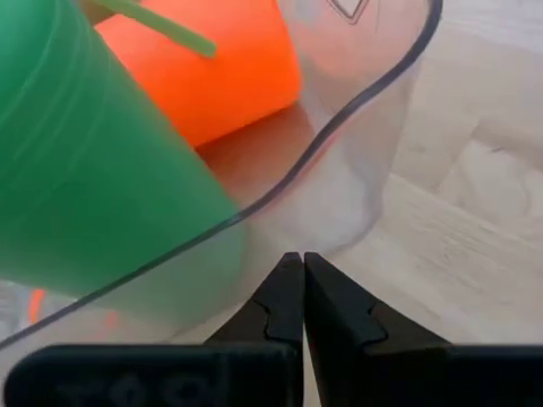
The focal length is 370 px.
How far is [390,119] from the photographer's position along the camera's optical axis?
19.5 cm

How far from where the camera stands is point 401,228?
0.168 m

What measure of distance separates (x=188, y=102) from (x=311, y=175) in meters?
0.072

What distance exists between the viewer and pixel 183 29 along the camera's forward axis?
157 mm

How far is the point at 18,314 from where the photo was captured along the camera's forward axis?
205mm

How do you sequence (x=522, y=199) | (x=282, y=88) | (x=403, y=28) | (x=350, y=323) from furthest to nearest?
(x=403, y=28), (x=282, y=88), (x=522, y=199), (x=350, y=323)

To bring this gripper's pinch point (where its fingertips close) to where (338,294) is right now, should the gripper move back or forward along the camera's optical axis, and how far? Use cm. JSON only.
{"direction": "back", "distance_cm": 3.4}

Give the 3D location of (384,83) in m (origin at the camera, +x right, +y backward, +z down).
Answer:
(0.063, -0.206, -0.068)

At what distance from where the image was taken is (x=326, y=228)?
0.585 ft

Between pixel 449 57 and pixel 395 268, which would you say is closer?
pixel 395 268

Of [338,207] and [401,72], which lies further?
[401,72]

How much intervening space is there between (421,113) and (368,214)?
63mm

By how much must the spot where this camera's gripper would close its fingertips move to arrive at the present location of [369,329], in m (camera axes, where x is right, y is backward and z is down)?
(0.008, 0.048, 0.002)

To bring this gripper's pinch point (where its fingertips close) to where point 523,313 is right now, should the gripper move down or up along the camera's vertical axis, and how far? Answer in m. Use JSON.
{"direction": "down", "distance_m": 0.024}

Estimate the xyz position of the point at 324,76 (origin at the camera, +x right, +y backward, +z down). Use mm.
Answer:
(32, -221, -77)

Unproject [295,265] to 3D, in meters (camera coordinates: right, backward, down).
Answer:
(0.006, -0.093, 0.016)

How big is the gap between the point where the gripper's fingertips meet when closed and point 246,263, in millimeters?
76

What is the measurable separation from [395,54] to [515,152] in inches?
3.41

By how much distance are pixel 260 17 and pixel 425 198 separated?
0.372 ft

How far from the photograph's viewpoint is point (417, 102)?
0.639ft

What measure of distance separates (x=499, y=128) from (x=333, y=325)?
15.6cm

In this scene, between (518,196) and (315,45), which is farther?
(315,45)

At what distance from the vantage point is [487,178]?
0.168m

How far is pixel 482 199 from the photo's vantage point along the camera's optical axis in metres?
0.164

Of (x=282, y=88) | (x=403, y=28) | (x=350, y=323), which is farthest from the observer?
(x=403, y=28)

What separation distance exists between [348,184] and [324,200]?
0.015m

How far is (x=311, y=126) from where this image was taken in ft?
0.680
